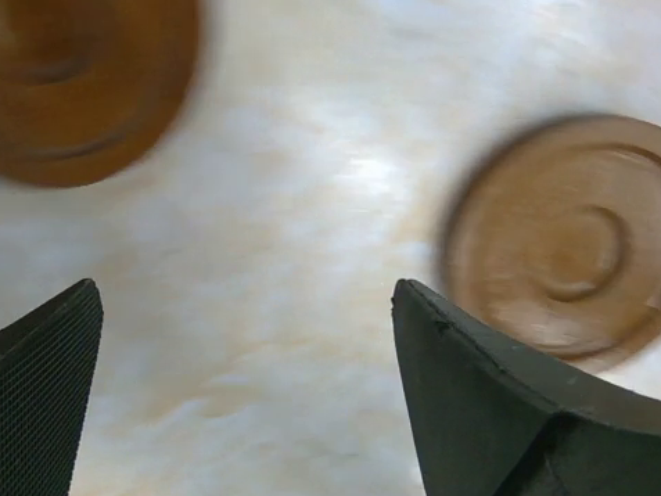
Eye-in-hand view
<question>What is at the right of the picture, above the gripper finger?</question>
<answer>It is a round brown disc with raised rings, perhaps a coaster or lid.</answer>
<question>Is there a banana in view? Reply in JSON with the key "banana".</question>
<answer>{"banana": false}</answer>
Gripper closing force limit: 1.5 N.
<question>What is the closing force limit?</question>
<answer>1.5 N</answer>
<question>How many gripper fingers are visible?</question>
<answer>Two fingers</answer>
<question>Depth estimate for the worktop at (x=301, y=94), please. Write numbers in words.</question>
<answer>twenty-one centimetres</answer>
<question>Is the separation between the point at (x=87, y=468) and the camera under 16 centimetres?</question>
<answer>nope</answer>
